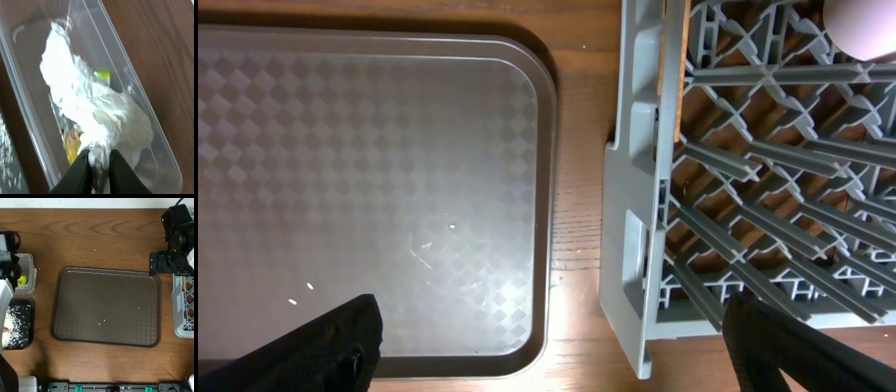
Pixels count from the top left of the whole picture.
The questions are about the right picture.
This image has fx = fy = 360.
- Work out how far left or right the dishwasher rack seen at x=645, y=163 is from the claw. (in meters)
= right by 0.060
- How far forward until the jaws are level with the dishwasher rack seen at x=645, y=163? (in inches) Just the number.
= 5.0
